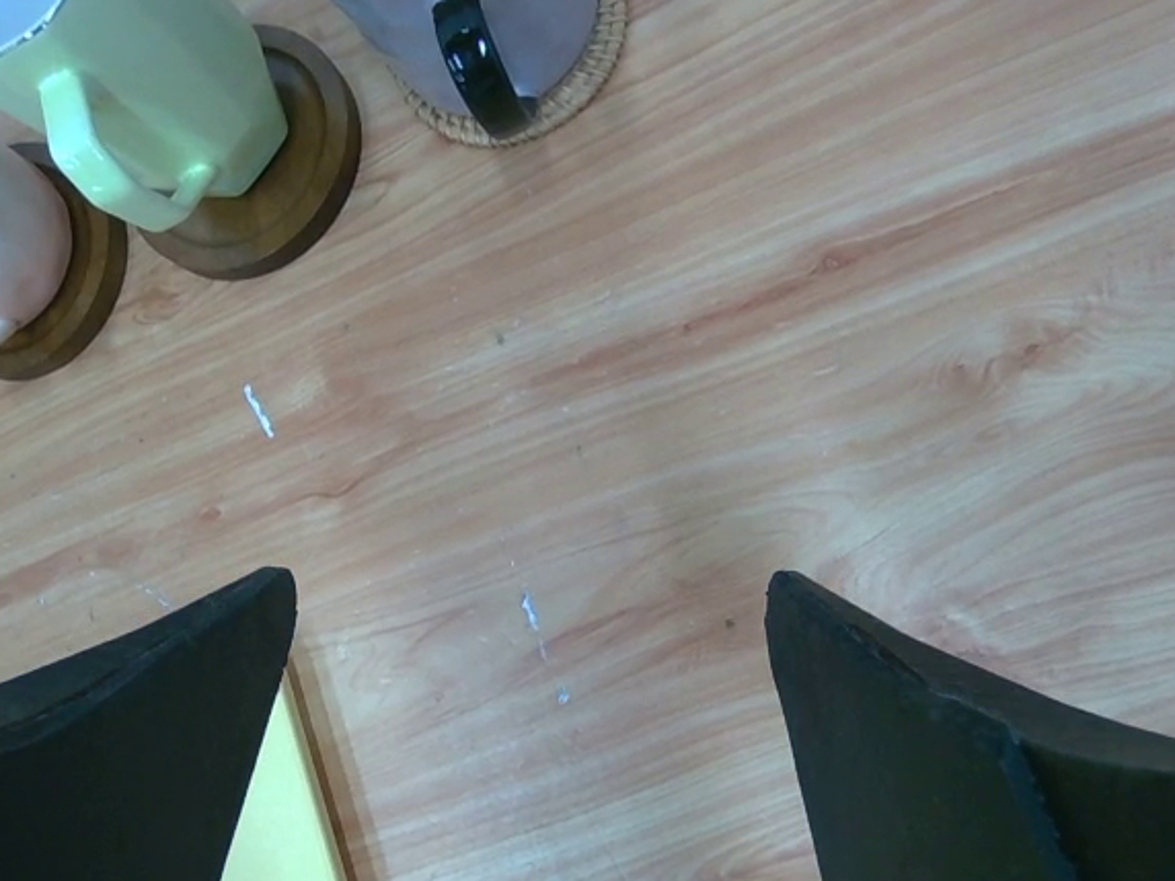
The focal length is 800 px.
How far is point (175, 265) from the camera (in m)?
0.349
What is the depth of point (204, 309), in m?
0.342
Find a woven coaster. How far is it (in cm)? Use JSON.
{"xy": [570, 97], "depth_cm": 30.3}
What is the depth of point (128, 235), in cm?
35.7
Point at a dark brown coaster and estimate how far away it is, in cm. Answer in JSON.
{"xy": [241, 237], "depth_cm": 32.8}
